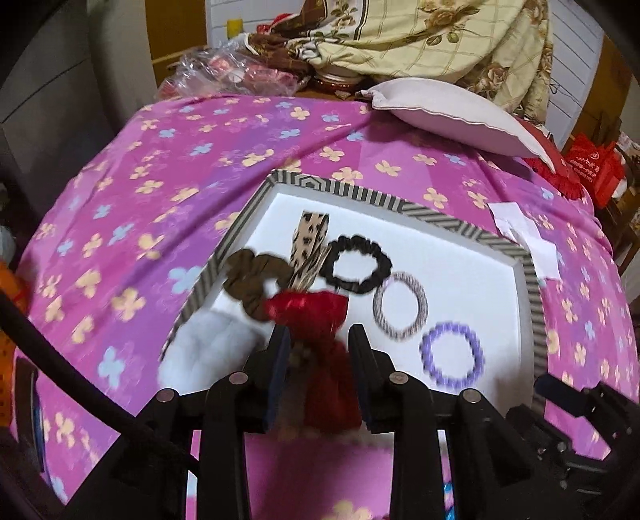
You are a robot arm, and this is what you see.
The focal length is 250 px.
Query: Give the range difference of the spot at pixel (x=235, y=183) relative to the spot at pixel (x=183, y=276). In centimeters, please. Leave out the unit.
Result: 4.3
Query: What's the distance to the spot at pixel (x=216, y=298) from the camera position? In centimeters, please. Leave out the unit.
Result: 20.8
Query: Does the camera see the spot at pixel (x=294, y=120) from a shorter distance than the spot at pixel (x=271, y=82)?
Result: yes
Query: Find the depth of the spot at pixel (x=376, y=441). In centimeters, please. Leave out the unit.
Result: 15.5
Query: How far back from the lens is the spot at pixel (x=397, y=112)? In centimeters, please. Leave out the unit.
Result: 33.8
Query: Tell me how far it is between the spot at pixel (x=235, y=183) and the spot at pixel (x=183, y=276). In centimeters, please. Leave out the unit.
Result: 12.2
